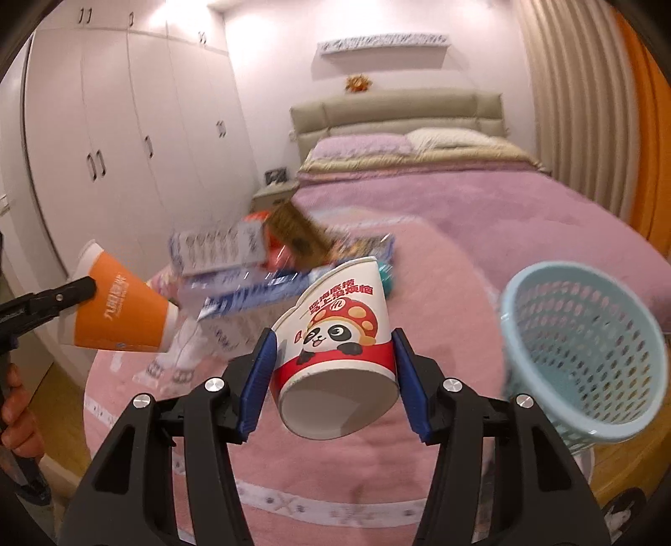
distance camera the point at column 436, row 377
Its depth is about 3.1 in.
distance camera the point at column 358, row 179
Its depth is about 59.7 in.
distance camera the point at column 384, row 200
Its depth is about 43.8 in.
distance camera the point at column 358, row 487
Its depth is about 4.7 in.
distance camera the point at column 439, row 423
Its depth is about 2.4 in.
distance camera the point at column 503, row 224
Its depth is about 29.1 in.
